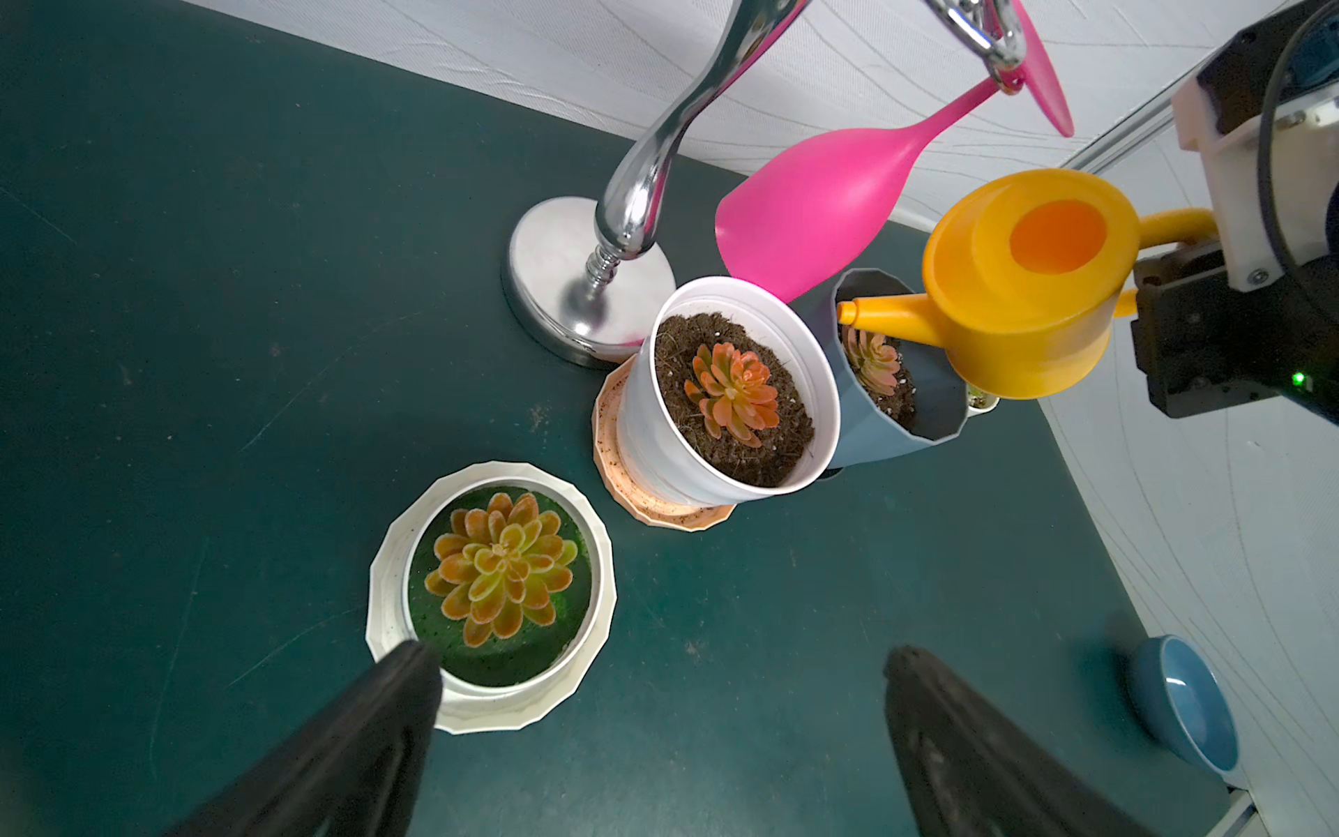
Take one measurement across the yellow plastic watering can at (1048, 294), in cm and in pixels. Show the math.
Actual size ≈ 11.4 cm
Opposite edges: (965, 198), (1102, 357)
Apparent size = sqrt((1102 - 965)^2 + (357 - 198)^2) = 210 px
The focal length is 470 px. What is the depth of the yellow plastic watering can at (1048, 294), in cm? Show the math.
Distance = focal length * actual size / apparent size = 470 * 11.4 / 210 = 25.5 cm
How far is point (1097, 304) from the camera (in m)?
0.23
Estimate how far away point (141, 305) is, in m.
0.26
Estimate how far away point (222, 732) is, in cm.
21.2
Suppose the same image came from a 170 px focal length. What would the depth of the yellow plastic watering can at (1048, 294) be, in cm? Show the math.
Distance = focal length * actual size / apparent size = 170 * 11.4 / 210 = 9.2 cm
